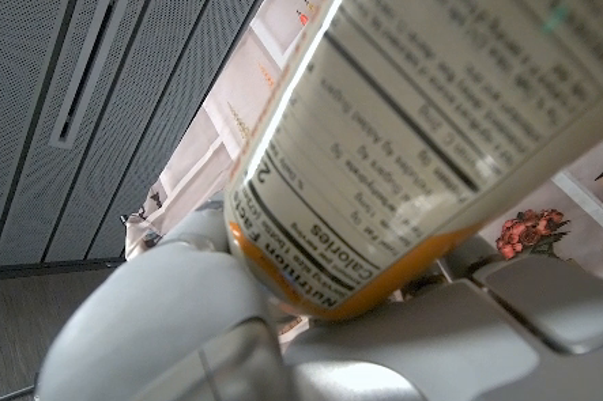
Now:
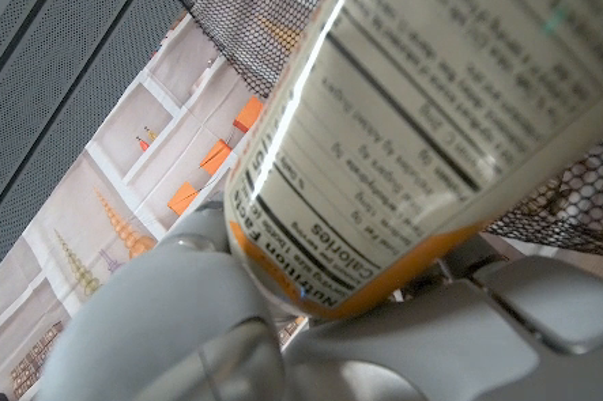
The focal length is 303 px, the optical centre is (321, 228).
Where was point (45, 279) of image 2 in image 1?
[222, 143]
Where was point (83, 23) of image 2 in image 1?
out of view
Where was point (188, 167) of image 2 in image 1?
hidden
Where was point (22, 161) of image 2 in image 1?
[180, 52]
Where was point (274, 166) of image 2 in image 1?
moved
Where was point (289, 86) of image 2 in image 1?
moved
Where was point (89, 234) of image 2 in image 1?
[255, 106]
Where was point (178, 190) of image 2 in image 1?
hidden
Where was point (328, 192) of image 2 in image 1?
moved
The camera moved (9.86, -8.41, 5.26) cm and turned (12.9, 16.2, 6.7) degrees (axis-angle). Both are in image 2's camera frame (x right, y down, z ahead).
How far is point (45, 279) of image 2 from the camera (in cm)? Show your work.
Same point in image 1: (222, 143)
Lens distortion: small, but non-square pixels can throw off triangulation
Depth ≈ 60.2 cm
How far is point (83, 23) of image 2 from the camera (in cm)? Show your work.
Same point in image 1: out of view, so can't triangulate
Depth ≈ 108.6 cm
